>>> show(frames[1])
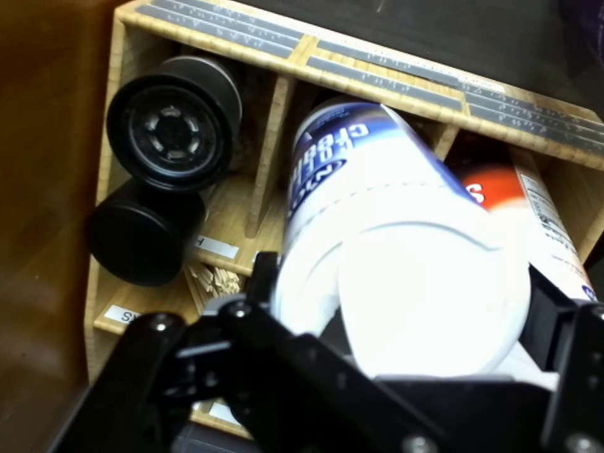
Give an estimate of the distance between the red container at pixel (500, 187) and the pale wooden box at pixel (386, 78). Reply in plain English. approx 0.089m
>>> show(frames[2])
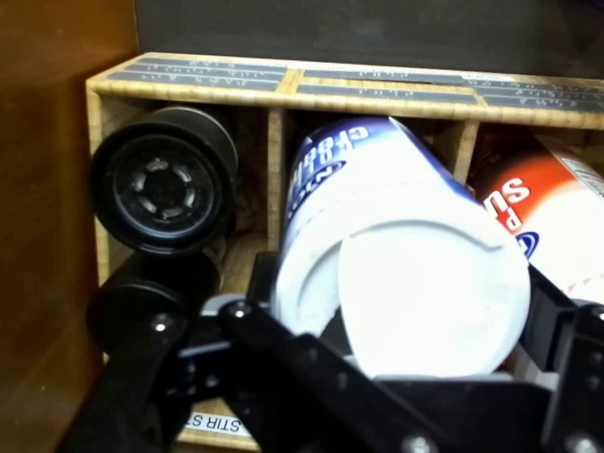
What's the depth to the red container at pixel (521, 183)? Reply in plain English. It's about 0.218m away.
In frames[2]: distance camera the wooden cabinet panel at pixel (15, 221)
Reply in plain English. Looks like 0.207m.
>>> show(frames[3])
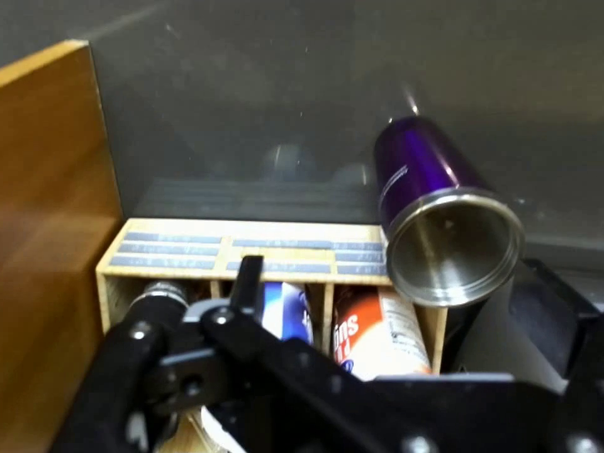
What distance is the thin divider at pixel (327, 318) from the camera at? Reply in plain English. About 0.405m.
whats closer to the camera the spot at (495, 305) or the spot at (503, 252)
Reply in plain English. That's the spot at (503, 252).
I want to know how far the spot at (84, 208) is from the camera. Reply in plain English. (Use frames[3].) Maybe 0.378m.
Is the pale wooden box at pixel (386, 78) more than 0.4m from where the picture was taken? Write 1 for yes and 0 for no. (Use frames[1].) 0
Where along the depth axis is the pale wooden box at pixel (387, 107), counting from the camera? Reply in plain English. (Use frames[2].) It's 0.226m away.
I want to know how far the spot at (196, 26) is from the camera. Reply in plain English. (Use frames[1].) 0.263m.
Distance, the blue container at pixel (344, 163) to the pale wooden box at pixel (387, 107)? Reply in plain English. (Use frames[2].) roughly 0.071m
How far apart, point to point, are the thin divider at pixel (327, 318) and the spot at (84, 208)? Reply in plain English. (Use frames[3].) The distance is about 0.223m.
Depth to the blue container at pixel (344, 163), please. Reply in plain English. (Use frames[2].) The blue container at pixel (344, 163) sits about 0.171m away.
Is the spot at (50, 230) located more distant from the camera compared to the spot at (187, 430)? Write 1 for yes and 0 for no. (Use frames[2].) 0
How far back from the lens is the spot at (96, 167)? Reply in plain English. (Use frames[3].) The spot at (96, 167) sits about 0.399m away.
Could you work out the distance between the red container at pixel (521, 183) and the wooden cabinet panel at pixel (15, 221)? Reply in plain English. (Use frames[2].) I'd say 0.233m.
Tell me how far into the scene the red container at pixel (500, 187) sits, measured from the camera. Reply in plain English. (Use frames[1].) About 0.249m from the camera.
